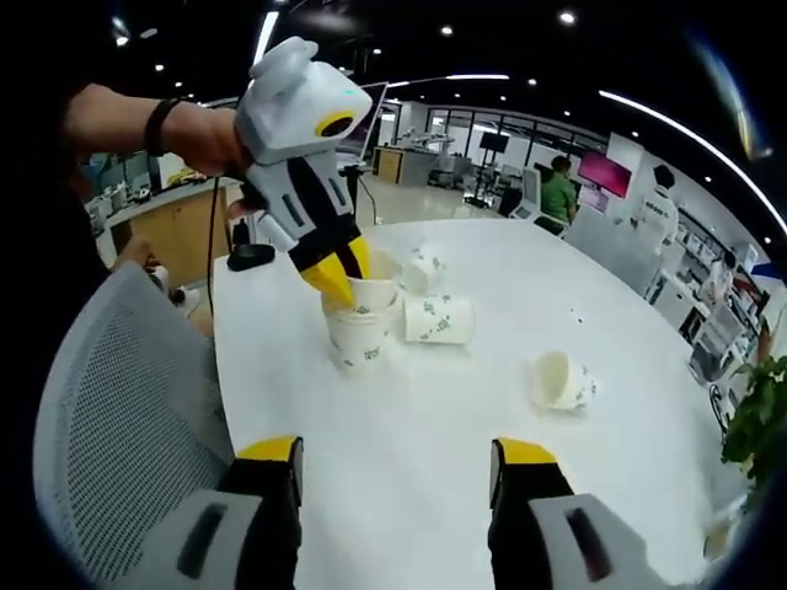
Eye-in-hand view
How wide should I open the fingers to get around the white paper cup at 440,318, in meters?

0.055

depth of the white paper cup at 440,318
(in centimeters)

29.9

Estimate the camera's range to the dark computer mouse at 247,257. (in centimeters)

42.0

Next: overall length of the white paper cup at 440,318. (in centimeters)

8.2

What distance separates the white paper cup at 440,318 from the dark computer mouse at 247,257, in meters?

0.368

